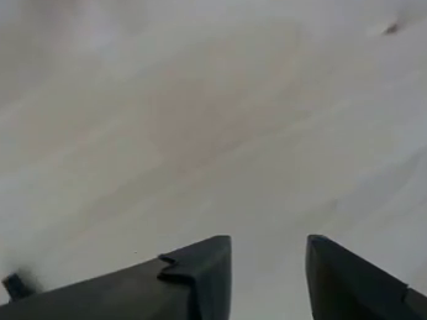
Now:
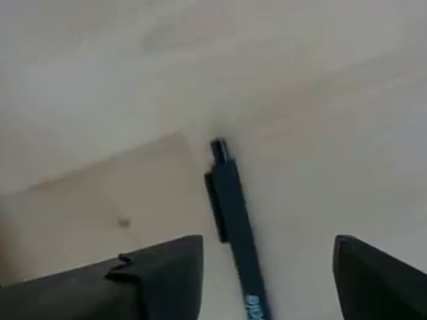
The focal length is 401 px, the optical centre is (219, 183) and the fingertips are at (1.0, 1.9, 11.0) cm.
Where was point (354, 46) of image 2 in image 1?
[122, 165]
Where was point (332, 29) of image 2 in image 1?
[97, 154]
